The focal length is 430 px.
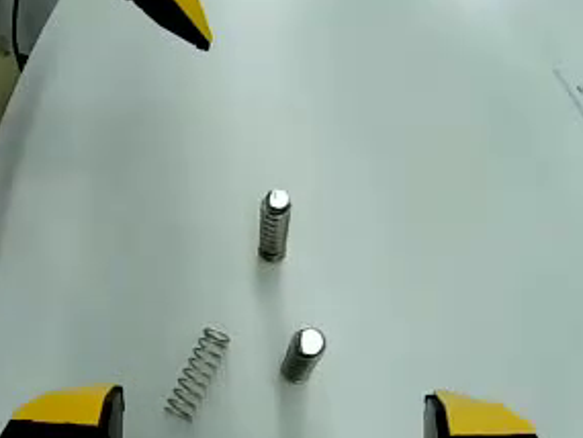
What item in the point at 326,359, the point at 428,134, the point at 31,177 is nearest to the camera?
the point at 326,359

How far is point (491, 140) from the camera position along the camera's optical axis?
0.335m

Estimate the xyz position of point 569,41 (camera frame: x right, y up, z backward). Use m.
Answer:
(0.378, 0.226, -0.459)

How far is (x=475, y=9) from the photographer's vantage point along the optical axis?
1.503ft

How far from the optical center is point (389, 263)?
266 mm

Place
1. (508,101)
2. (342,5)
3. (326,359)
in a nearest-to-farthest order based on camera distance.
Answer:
(326,359) → (508,101) → (342,5)

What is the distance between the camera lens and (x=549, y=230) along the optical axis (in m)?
0.292

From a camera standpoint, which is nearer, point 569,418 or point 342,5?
point 569,418

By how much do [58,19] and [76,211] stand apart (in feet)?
0.843

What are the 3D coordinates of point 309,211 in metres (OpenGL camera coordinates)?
(0.012, 0.004, -0.280)

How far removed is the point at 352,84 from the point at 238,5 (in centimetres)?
15.8

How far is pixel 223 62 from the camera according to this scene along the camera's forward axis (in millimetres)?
351

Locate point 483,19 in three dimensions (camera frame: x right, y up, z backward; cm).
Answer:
(23.7, 23.5, -44.8)

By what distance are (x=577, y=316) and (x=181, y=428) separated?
268mm

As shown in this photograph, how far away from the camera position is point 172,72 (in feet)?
1.110

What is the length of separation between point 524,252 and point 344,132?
0.530ft

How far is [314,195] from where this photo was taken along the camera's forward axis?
0.942ft

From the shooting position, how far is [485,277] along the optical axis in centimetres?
26.7

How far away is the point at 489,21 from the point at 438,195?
0.298 meters

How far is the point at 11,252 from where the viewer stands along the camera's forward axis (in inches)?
9.43

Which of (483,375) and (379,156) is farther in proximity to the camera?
(379,156)

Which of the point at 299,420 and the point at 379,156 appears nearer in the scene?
the point at 299,420

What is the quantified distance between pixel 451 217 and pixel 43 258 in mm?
272
